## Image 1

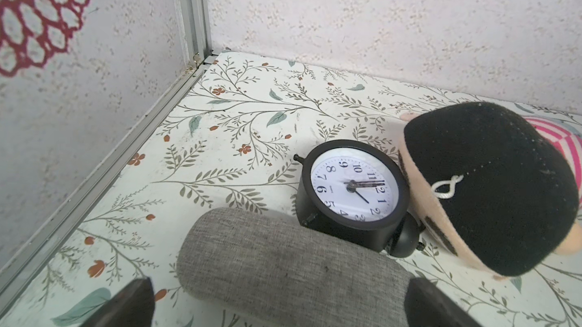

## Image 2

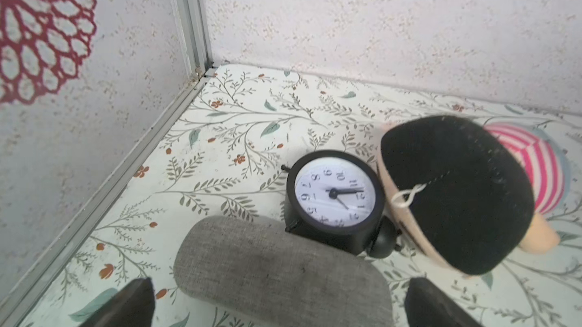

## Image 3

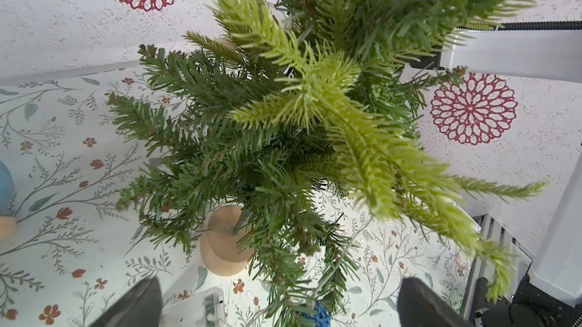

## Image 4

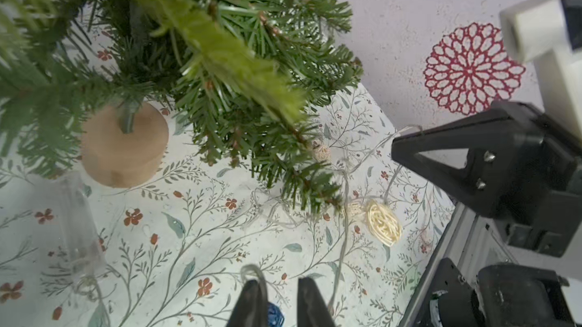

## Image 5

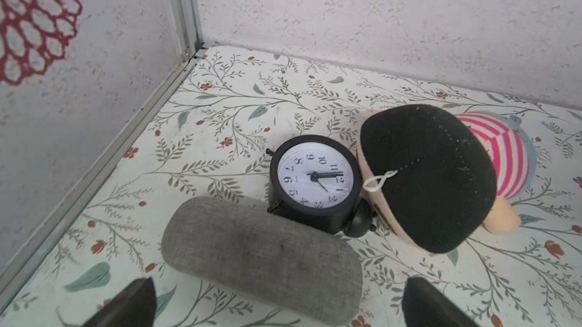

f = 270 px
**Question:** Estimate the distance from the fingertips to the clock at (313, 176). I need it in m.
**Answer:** 0.160 m

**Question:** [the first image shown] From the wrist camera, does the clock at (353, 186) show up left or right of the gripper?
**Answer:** right

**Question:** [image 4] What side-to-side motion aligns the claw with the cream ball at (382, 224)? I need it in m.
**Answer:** 0.154 m right

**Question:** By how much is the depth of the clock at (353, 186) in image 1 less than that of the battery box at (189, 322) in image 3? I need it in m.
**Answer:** 0.061 m

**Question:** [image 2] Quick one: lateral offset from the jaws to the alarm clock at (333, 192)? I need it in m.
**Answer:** 0.041 m right

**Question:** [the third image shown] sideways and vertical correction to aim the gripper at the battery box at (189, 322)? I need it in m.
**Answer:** 0.099 m left; 0.198 m down

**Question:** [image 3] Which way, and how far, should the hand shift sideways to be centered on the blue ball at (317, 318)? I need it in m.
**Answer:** 0.022 m right

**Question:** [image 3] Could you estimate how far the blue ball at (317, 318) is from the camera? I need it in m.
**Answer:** 0.191 m

